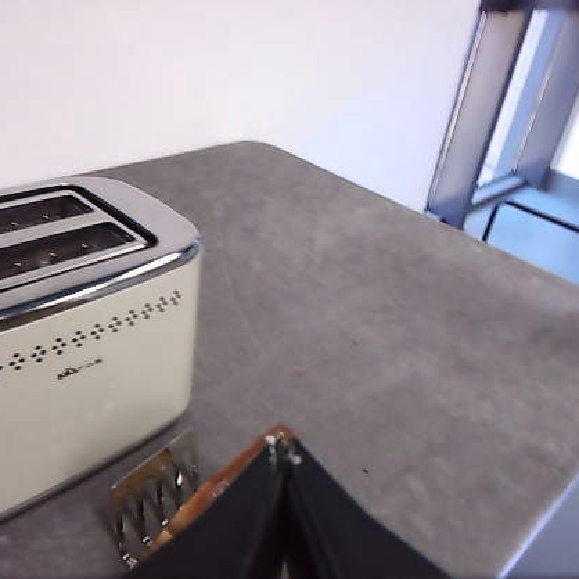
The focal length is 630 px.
Input: If the wrist turned the camera away from the toaster seen at (25, 360), would it be turning left or right?
Output: right
Input: Where should a robot be, right or left of the rack seen at (151, 503), to push it away from the side edge of the picture it's nearest?
Output: left
Input: After a horizontal flip of this photo, the toaster seen at (25, 360) would be on which side of the gripper: left or right?
Output: right
